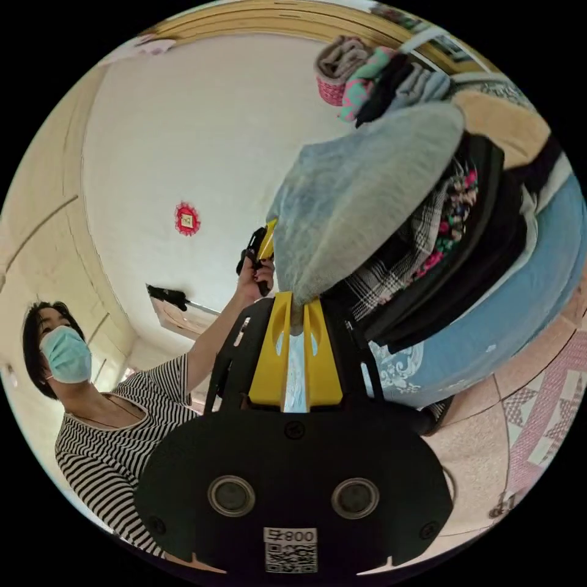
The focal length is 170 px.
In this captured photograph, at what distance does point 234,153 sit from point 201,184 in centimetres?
36.4

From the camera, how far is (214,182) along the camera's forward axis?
1020 mm

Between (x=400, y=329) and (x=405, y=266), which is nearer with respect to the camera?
(x=405, y=266)

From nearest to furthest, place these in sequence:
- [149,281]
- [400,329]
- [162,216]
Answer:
[400,329] → [162,216] → [149,281]

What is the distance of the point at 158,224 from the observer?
1.266m

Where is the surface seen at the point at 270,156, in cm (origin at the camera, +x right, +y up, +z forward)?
(-16.6, 92.3, 88.5)

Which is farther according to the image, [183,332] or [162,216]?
[183,332]

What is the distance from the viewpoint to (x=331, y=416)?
49mm

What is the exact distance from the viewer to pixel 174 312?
7.626 ft

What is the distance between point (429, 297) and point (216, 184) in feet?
4.695

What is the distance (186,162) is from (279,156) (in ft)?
2.363

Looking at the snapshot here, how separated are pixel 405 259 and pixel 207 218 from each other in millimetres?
1529

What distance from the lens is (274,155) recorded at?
87.5 cm

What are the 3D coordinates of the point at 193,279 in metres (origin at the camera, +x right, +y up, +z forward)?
(-1.186, 0.230, 1.774)

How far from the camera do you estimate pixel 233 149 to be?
0.843 metres

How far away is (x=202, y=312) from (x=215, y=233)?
1.287 meters

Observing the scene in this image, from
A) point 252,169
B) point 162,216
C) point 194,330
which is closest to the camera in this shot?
point 252,169

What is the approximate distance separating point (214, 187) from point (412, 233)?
54.78 inches

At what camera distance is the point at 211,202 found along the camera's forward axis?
3.760ft

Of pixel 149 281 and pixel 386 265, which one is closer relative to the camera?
pixel 386 265

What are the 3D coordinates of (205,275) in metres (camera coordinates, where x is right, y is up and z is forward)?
(-0.998, 0.259, 1.722)

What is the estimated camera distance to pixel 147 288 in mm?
1930

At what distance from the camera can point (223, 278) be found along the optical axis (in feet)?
5.708
